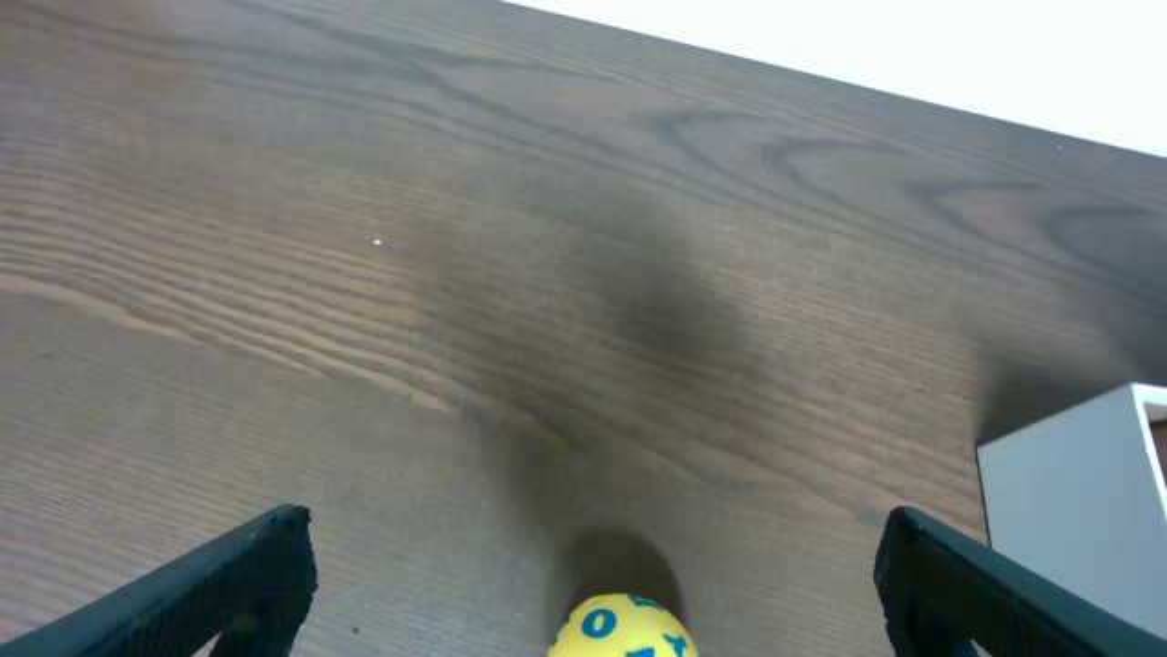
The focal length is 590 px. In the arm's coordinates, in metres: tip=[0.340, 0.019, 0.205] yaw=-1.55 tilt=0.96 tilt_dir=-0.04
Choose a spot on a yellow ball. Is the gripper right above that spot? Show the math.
Yellow ball: pixel (617, 626)
Where the gripper would land: (544, 615)
Error right in the image ≈ 0.028 m
Error up in the image ≈ -0.007 m
Image right, in the arm's axes = (cos(yaw), sin(yaw)) = (cos(-1.55), sin(-1.55)) = (0.021, -1.000)
Image up, in the arm's axes = (-sin(yaw), cos(yaw)) = (1.000, 0.021)
Move = error right × image right + error up × image up = 0.028 × (0.021, -1.000) + (-0.007) × (1.000, 0.021) = (-0.006, -0.028) m
Target = tip + move = (0.340, 0.019) + (-0.006, -0.028) = (0.334, -0.009) m
Length of the move = √((-0.006)² + (-0.028)²) = 0.029 m
Lined up (within 0.02 m)? 0.029 ≥ 0.02, so no
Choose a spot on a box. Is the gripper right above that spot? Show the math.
Box: pixel (1071, 473)
Where the gripper would land: (544, 615)
Error right in the image ≈ 0.243 m
Error up in the image ≈ 0.060 m
Image right, in the arm's axes = (cos(yaw), sin(yaw)) = (cos(-1.55), sin(-1.55)) = (0.021, -1.000)
Image up, in the arm's axes = (-sin(yaw), cos(yaw)) = (1.000, 0.021)
Move = error right × image right + error up × image up = 0.243 × (0.021, -1.000) + 0.060 × (1.000, 0.021) = (0.065, -0.242) m
Target = tip + move = (0.340, 0.019) + (0.065, -0.242) = (0.405, -0.223) m
Length of the move = √(0.065² + (-0.242)²) = 0.251 m
Lined up (within 0.02 m)? 0.251 ≥ 0.02, so no
